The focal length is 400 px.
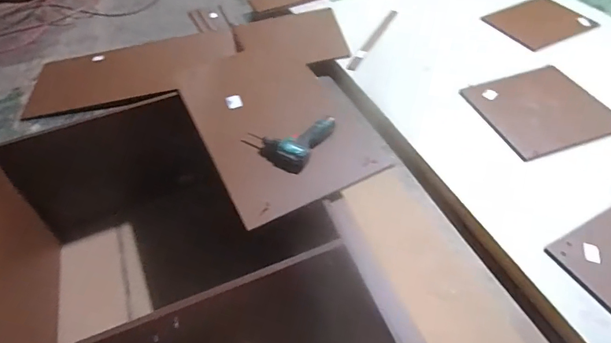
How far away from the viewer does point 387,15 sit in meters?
2.456

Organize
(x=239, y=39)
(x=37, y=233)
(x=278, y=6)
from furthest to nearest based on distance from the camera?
(x=278, y=6)
(x=239, y=39)
(x=37, y=233)

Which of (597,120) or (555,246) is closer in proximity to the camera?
(555,246)

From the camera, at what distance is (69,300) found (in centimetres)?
154.5

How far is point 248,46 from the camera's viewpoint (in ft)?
5.382

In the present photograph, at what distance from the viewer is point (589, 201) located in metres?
1.599

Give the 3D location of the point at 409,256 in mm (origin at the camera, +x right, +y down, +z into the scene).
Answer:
(438, 356, 1757)

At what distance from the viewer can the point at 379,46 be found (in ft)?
7.518

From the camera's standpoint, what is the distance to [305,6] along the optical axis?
263.7cm

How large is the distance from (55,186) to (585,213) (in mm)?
1977

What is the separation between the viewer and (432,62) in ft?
7.101

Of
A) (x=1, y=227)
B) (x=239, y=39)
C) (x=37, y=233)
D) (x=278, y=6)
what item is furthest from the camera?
(x=278, y=6)

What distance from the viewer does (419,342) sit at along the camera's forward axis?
0.880 meters

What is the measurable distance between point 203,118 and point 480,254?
113.9cm

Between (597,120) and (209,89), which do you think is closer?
(209,89)

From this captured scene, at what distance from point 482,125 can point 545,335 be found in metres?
0.927

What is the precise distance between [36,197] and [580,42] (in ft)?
9.042

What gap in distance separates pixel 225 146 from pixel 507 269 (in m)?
1.085

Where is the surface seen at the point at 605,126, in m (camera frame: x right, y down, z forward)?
(1.289, -0.202, 1.785)

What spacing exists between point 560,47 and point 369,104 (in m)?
1.214

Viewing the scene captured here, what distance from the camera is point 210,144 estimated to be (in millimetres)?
1349

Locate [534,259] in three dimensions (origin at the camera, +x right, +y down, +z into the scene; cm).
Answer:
(81.4, 30.9, 150.1)

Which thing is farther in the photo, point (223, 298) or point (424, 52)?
point (424, 52)
